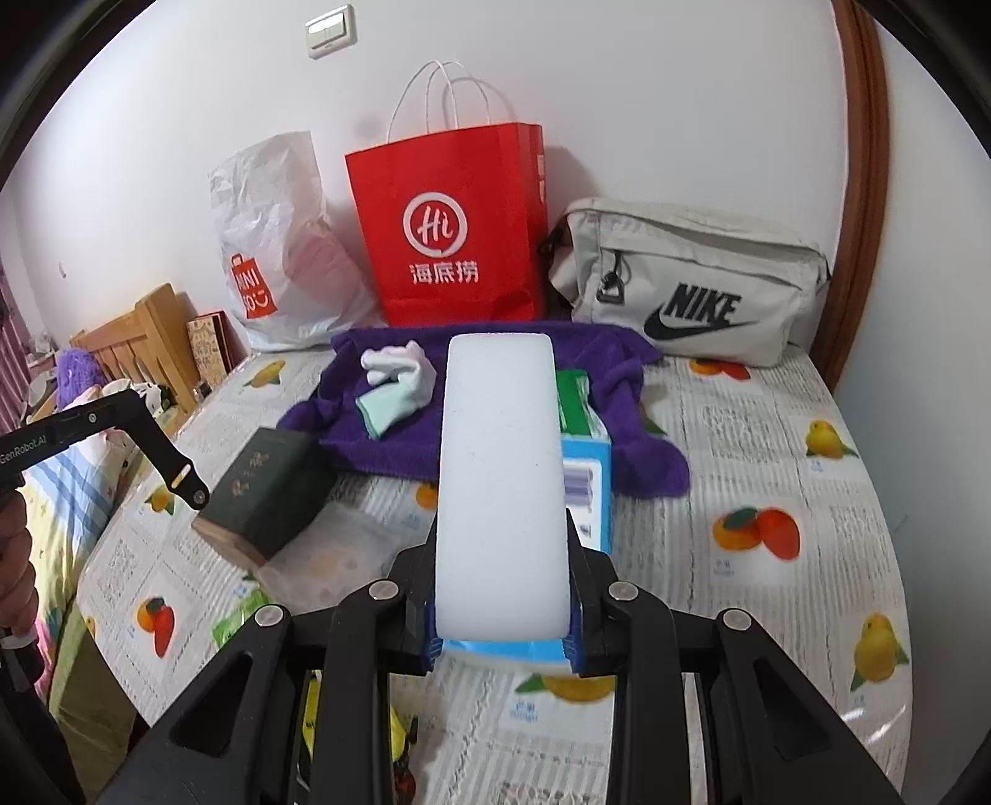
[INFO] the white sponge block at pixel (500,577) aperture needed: 2.9cm
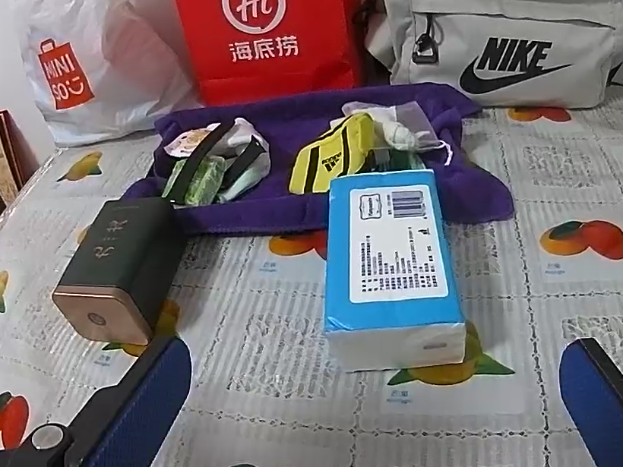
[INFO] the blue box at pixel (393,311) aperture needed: 8.5cm
